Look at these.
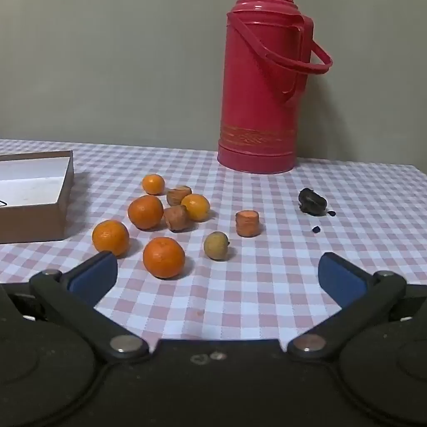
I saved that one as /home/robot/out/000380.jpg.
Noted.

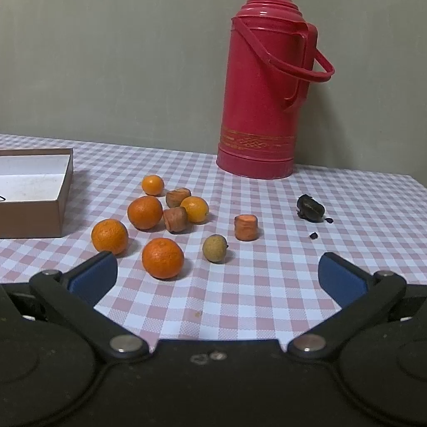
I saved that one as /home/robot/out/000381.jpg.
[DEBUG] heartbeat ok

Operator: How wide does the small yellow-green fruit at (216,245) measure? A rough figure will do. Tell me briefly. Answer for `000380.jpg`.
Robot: Roughly 3 centimetres.
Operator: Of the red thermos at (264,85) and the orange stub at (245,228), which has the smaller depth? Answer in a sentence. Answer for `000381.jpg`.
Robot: I'd say the orange stub.
